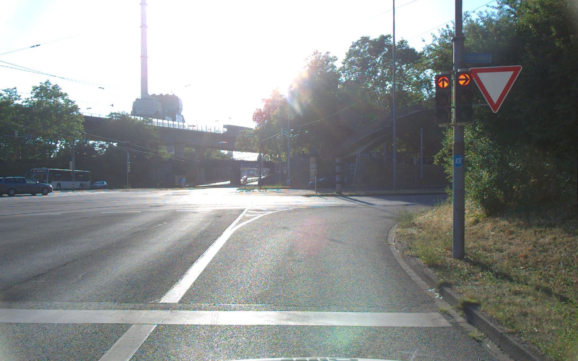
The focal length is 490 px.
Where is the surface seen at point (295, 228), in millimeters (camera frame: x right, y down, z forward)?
(59, 1397, 13957)

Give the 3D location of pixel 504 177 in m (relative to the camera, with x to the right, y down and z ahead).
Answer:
(4.79, 0.00, 11.07)

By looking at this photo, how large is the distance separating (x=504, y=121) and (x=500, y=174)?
1.16 meters

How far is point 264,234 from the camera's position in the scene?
12.5 m

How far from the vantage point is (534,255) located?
25.7 ft

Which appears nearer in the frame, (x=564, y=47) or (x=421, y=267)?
(x=421, y=267)

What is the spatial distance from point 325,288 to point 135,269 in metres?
3.24

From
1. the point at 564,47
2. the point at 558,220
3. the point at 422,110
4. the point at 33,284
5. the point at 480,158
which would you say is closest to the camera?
the point at 33,284

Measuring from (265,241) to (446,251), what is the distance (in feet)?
13.9

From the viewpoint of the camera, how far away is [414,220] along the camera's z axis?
47.2 feet

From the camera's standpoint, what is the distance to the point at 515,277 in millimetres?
6585

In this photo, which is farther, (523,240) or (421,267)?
(523,240)

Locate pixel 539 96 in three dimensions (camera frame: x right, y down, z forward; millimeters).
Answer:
(5027, -1579, 9936)

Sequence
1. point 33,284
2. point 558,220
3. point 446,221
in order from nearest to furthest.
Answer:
1. point 33,284
2. point 558,220
3. point 446,221

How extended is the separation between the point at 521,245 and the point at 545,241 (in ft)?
1.33

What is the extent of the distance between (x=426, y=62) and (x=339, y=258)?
278 inches

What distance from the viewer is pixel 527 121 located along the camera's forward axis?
33.0ft

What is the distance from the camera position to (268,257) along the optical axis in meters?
9.01

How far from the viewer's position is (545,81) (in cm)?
966

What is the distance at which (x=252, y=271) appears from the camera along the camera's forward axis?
7.73 metres

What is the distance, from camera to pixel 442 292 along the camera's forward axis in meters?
6.54

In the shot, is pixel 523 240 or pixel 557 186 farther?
pixel 557 186

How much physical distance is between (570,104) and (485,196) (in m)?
3.87
